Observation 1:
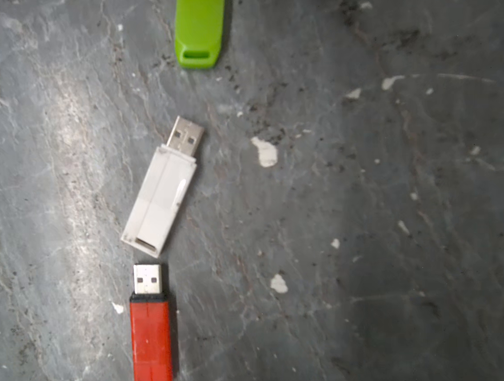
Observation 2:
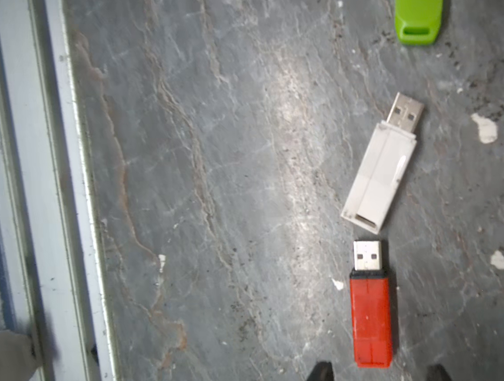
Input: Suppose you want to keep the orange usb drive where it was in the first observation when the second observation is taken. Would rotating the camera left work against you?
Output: yes
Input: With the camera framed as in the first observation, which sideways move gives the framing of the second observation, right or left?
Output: left
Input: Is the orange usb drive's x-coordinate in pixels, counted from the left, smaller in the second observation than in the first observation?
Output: no
